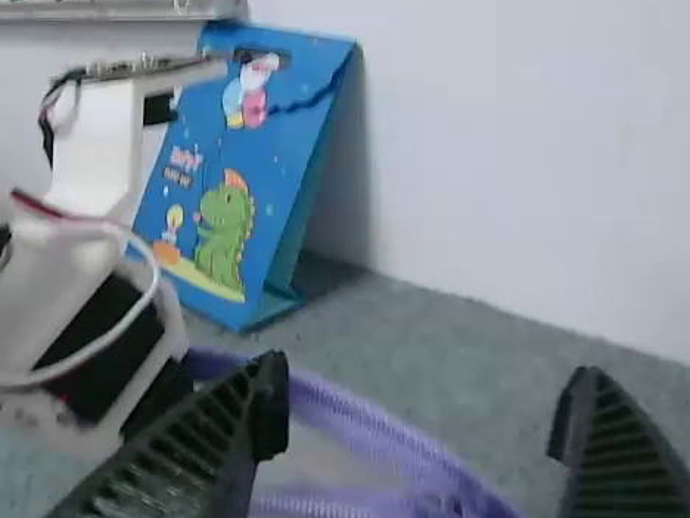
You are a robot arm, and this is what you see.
how long the blue gift bag @ (245, 180) is? Roughly is fine.
25 cm
Give me the depth of the blue gift bag @ (245, 180). Roughly is fine.
58 cm
